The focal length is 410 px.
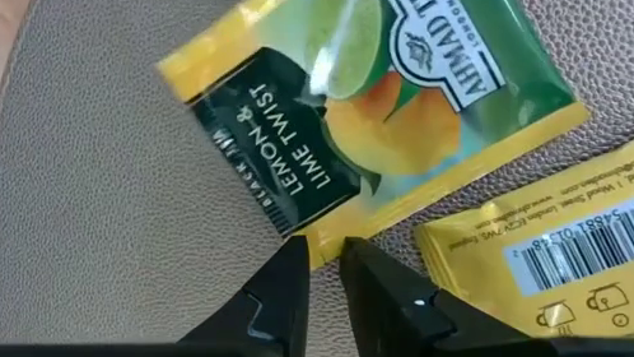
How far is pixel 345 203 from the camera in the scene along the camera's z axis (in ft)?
0.326

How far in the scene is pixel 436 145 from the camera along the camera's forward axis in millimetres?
94

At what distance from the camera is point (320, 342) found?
0.109 metres

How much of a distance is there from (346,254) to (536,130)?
50mm

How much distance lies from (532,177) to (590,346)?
0.062 m

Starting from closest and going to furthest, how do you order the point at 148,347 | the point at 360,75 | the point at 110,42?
the point at 148,347
the point at 360,75
the point at 110,42

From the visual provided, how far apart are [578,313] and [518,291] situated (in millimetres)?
13

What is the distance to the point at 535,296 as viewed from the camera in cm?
9.1

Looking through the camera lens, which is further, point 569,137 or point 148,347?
point 569,137

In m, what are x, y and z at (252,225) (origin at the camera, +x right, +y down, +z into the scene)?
(-0.017, 0.013, 0.111)

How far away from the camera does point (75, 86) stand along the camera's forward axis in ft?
0.394

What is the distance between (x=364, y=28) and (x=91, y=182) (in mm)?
90

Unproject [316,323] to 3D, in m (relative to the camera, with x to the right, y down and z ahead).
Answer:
(0.000, 0.038, 0.109)

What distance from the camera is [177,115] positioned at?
0.113m

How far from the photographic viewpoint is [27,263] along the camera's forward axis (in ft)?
0.424

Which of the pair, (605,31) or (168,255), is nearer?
(605,31)

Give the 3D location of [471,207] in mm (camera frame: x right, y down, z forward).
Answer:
(35, 7, 95)

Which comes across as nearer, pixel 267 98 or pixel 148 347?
pixel 148 347

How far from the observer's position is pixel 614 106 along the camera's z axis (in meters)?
0.091

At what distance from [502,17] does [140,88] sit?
9.3 cm

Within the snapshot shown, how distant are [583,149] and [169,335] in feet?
0.385

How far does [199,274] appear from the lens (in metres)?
0.116

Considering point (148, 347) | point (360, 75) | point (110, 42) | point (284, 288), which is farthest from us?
point (110, 42)
